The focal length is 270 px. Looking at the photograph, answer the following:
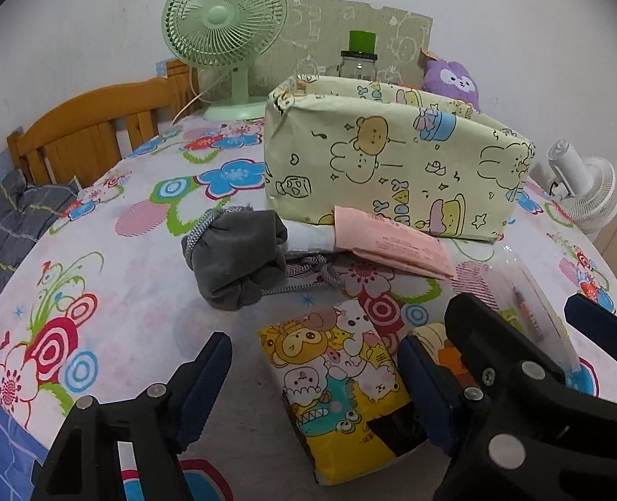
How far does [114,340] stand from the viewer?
12.2cm

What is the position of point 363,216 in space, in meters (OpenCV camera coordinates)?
(0.036, -0.023, 0.175)

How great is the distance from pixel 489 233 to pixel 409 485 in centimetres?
19.5

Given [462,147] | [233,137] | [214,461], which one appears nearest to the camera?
[214,461]

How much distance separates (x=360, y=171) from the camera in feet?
0.529

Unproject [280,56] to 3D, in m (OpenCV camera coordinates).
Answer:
(-0.068, -0.462, 0.523)

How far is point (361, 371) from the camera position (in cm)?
9.5

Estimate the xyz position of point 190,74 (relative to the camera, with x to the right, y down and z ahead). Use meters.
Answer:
(-0.279, -0.421, 0.501)

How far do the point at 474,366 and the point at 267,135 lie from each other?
0.157 m

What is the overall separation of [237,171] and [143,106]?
0.543 meters

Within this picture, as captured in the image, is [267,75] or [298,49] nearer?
[298,49]

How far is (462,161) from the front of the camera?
0.154 m

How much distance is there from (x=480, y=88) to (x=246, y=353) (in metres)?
0.790

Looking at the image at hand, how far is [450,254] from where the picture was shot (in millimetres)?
188

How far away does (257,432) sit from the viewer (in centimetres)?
9.6

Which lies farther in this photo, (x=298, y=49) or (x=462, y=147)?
(x=298, y=49)

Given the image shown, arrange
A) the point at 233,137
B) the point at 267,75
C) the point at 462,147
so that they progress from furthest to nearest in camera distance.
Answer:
1. the point at 267,75
2. the point at 233,137
3. the point at 462,147

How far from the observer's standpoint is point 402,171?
0.528 ft

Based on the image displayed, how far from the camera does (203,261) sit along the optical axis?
0.440ft

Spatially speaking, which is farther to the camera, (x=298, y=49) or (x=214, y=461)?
(x=298, y=49)

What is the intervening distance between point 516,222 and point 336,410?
282 mm

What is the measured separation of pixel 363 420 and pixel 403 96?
300 millimetres

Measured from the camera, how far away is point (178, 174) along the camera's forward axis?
279 mm
